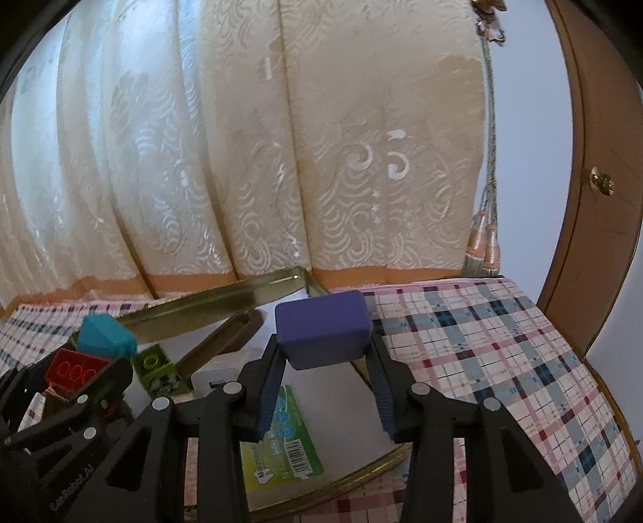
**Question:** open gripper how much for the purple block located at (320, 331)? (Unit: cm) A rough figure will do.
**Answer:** That'd be about 4cm.

